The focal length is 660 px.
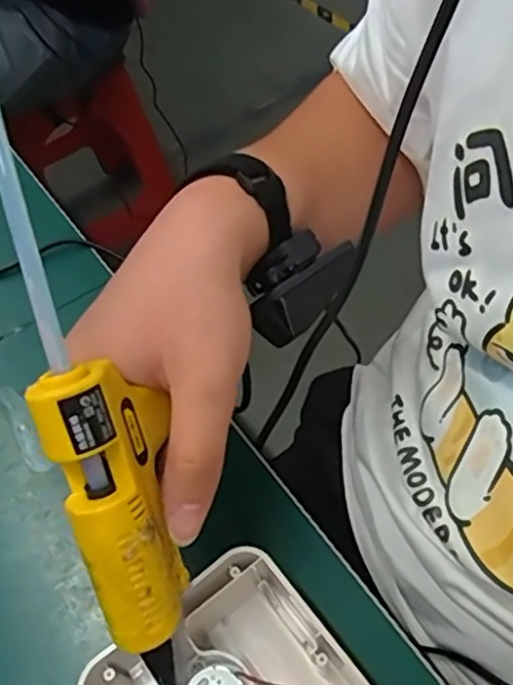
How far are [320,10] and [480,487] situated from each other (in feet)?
7.043

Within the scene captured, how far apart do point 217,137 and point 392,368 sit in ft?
5.018

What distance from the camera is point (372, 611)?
321 mm

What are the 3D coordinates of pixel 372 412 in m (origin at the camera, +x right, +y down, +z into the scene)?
(0.080, 0.048, 0.455)

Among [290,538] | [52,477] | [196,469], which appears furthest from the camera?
[52,477]

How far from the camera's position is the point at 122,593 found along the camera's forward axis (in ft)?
0.830

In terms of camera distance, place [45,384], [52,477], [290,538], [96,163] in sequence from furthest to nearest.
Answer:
[96,163]
[52,477]
[290,538]
[45,384]

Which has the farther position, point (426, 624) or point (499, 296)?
point (426, 624)

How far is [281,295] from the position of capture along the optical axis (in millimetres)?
327

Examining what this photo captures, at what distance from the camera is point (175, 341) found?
0.274 metres

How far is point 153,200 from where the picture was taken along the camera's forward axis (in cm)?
148.5

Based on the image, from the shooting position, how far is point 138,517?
255 mm

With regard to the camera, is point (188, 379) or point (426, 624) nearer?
point (188, 379)

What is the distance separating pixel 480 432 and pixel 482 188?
0.140 m

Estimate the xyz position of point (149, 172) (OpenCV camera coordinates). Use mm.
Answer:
(-256, -406, 1583)

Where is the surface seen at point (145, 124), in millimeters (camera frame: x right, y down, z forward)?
(-250, -492, 1490)

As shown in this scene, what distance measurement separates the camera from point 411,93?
240mm

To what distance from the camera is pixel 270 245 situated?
0.337 m

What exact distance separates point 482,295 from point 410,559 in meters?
0.171

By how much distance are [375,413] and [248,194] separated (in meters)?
0.197

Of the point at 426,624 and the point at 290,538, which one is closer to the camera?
the point at 290,538

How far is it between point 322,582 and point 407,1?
287mm

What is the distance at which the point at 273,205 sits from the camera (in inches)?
13.05
